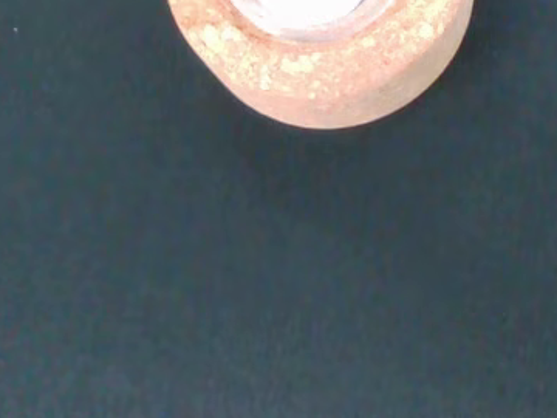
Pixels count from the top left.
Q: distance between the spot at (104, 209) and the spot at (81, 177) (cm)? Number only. 1.2
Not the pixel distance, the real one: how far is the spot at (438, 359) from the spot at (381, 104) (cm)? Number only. 6.7
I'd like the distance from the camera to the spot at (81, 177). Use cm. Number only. 26.8
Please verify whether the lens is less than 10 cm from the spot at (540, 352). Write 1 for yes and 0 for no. 0
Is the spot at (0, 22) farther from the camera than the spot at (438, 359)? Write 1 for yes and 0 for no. 1
